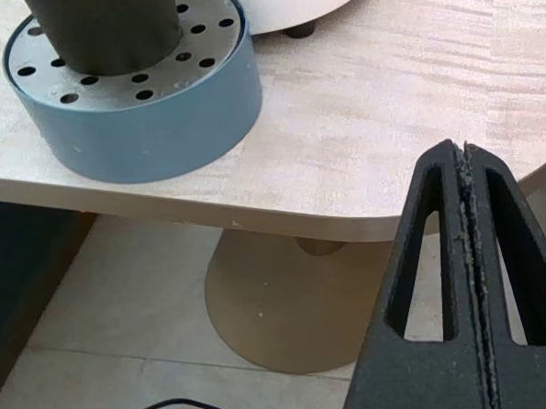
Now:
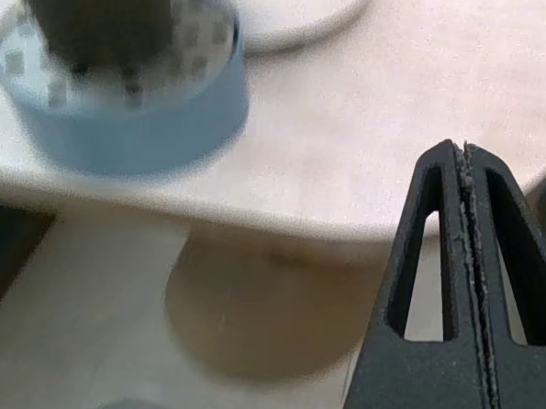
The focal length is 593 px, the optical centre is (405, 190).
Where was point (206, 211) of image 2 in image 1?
[225, 204]
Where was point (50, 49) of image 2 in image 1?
[58, 52]
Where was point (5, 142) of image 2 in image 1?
[28, 148]
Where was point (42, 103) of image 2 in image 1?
[53, 100]
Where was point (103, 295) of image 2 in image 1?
[145, 293]
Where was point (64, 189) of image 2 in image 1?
[86, 191]
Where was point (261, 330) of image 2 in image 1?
[299, 319]
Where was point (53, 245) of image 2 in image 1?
[95, 246]
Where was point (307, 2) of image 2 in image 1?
out of view
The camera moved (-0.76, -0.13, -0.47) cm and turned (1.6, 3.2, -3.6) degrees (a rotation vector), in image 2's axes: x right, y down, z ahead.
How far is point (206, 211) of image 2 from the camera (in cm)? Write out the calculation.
Same point in image 1: (225, 204)
Lens distortion: small
Without the rotation = (225, 204) rotated by (-1.6, -3.2, 3.6) degrees = (187, 208)
Shift in x = 187 - 206 = -19 px
Pixels from centre = 187 - 405 = -218 px
Depth = (focal length * move right - pixels from centre * move ahead) / shift = (593 * (-0.76) - (-218) * (-0.47)) / (-19) = (-450.68 - 102.46) / (-19) = -553.14 / (-19) = 29.1 cm
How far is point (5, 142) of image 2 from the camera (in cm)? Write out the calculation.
Same point in image 1: (28, 148)
Lens distortion: small
Without the rotation = (28, 148) rotated by (-1.6, -3.2, 3.6) degrees = (-16, 138)
Shift in x = -16 - 5 = -21 px
Pixels from centre = -16 - 405 = -421 px
Depth = (focal length * move right - pixels from centre * move ahead) / shift = (593 * (-0.76) - (-421) * (-0.47)) / (-21) = (-450.68 - 197.87) / (-21) = -648.55 / (-21) = 30.9 cm
